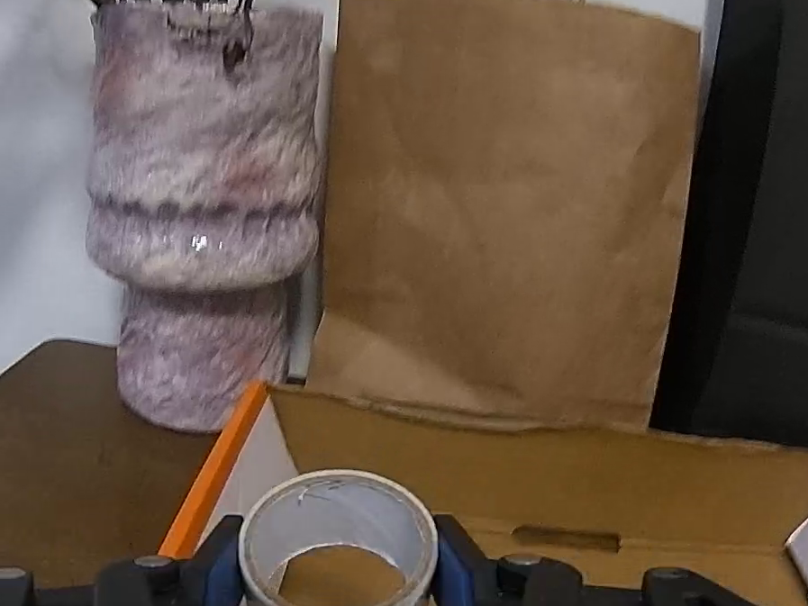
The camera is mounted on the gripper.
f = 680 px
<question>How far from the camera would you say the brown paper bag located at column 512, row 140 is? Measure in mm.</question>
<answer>roughly 333 millimetres</answer>
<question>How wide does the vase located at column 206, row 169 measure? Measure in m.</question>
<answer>roughly 0.12 metres</answer>
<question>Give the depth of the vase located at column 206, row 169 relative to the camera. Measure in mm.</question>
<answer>roughly 309 millimetres</answer>
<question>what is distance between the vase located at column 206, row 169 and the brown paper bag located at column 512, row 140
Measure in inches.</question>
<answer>roughly 6 inches</answer>
